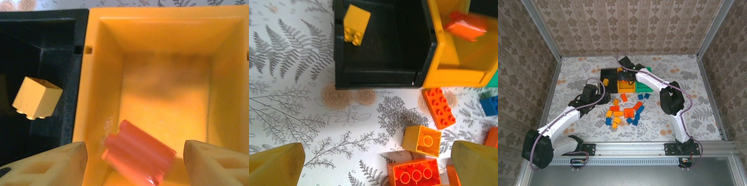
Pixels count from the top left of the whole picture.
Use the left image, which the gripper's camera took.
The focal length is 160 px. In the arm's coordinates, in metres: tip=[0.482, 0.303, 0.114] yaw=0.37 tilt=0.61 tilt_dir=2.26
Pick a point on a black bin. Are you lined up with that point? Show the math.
Black bin: pixel (49, 38)
Spot straight below the gripper: (151, 129)
Error right in the image ≈ -0.102 m
Error up in the image ≈ 0.101 m
Image right, in the arm's axes = (cos(yaw), sin(yaw)) = (cos(0.37), sin(0.37)) = (0.932, 0.362)
Image up, in the arm's axes = (-sin(yaw), cos(yaw)) = (-0.362, 0.932)
Move = error right · image right + error up · image up = -0.102 · (0.932, 0.362) + 0.101 · (-0.362, 0.932) = (-0.132, 0.057) m
Target = tip + move = (0.482, 0.303) + (-0.132, 0.057) = (0.350, 0.360) m
Distance to move = √((-0.132)² + 0.057²) = 0.144 m
Lined up (within 0.02 m)? 0.144 ≥ 0.02, so no
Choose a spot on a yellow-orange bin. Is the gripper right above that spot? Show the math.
Yellow-orange bin: pixel (165, 12)
Spot straight below the gripper: (151, 129)
Error right in the image ≈ 0.021 m
Error up in the image ≈ 0.090 m
Image right, in the arm's axes = (cos(yaw), sin(yaw)) = (cos(0.37), sin(0.37)) = (0.932, 0.362)
Image up, in the arm's axes = (-sin(yaw), cos(yaw)) = (-0.362, 0.932)
Move = error right · image right + error up · image up = 0.021 · (0.932, 0.362) + 0.090 · (-0.362, 0.932) = (-0.013, 0.091) m
Target = tip + move = (0.482, 0.303) + (-0.013, 0.091) = (0.469, 0.394) m
Distance to move = √((-0.013)² + 0.091²) = 0.092 m
Lined up (within 0.02 m)? 0.092 ≥ 0.02, so no
